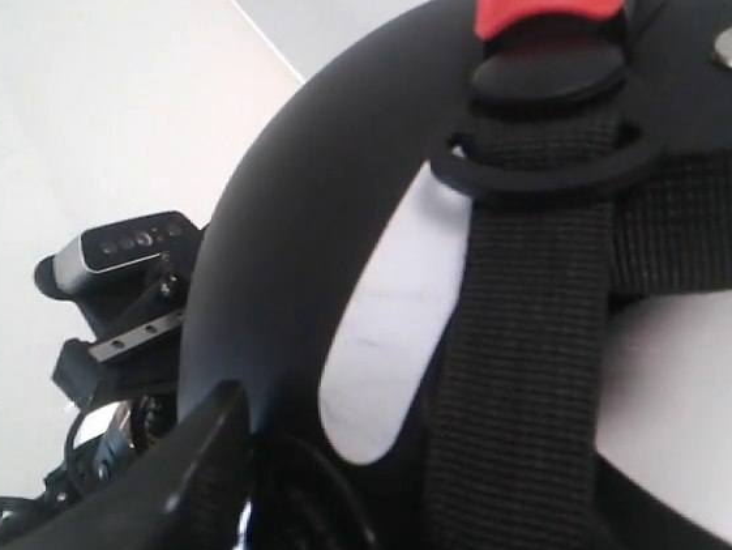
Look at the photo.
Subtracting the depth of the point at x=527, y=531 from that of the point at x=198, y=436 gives 2.2 cm.
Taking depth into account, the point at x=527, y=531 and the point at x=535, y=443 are 0.9 cm apart.
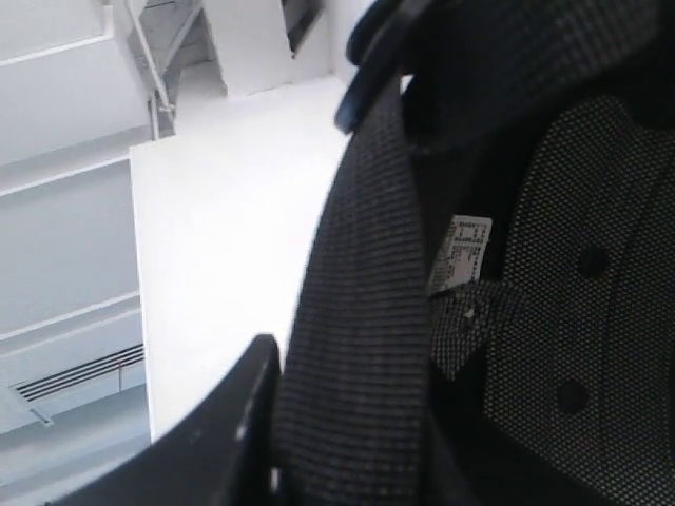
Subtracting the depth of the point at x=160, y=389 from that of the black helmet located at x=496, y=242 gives -111.9 cm.
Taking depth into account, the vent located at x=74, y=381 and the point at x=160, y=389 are 215.3 cm apart.
